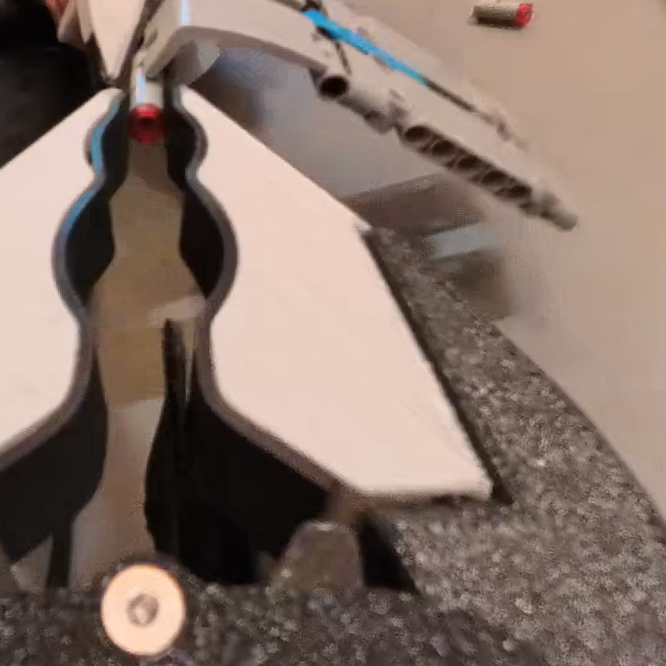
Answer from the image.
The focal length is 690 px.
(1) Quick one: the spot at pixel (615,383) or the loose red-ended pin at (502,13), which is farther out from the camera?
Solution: I think the loose red-ended pin at (502,13).
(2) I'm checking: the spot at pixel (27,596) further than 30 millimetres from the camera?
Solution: yes
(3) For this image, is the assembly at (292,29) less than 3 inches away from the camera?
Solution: no
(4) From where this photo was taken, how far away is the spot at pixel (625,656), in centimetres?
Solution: I'd say 6.7 centimetres.
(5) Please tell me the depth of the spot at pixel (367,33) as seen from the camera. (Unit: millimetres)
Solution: Approximately 173 millimetres.
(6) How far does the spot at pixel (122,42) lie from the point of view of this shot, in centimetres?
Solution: 14.5 centimetres, roughly.
